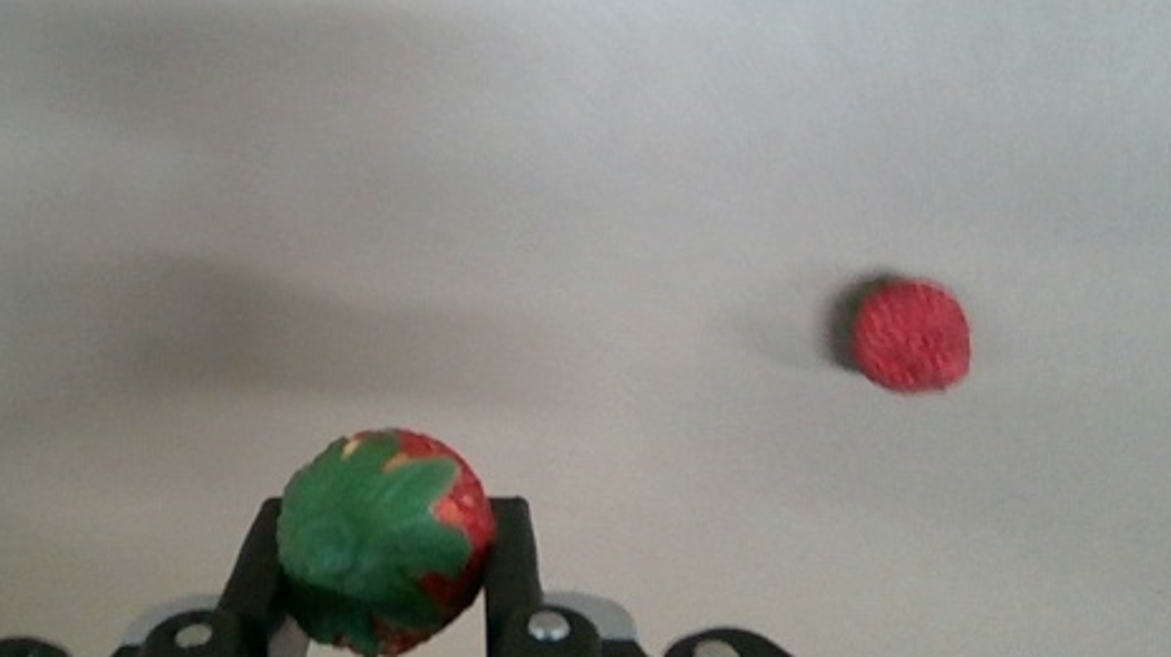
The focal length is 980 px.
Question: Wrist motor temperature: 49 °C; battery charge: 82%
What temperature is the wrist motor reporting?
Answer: 49 °C

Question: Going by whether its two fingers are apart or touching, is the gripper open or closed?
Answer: Open

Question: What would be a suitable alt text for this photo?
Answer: A robot gripper with a strawberry between its fingers, and a round red object on a plain pale surface.

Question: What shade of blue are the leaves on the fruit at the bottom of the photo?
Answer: They're green, not blue.

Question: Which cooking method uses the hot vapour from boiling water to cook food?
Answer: Steaming

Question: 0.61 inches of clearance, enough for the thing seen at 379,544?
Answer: nope

